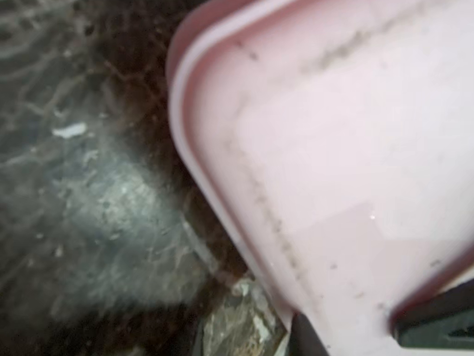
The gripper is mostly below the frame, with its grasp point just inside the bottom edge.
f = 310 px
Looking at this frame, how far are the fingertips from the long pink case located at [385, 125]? 7.0 centimeters
